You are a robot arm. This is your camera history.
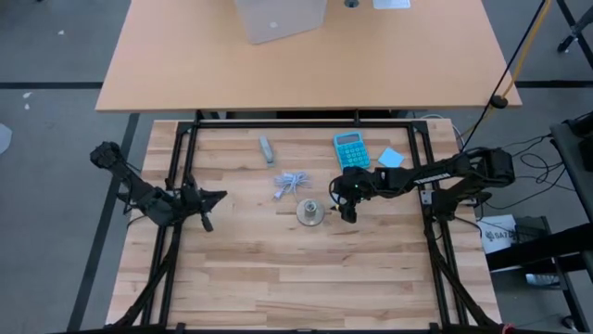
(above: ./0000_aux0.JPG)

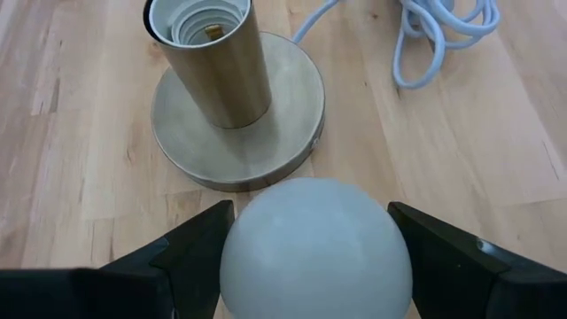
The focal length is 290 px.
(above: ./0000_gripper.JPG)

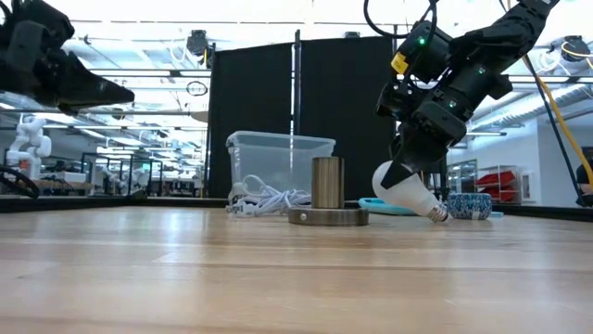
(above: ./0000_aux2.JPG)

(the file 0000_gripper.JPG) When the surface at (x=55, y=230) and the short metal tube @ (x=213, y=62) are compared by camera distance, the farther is the surface at (x=55, y=230).
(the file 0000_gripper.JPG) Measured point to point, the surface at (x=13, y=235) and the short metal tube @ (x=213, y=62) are 15.1 cm apart.
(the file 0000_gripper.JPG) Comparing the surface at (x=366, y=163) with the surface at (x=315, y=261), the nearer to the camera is the surface at (x=315, y=261).
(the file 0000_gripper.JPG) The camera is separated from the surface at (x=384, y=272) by 7.5 cm.
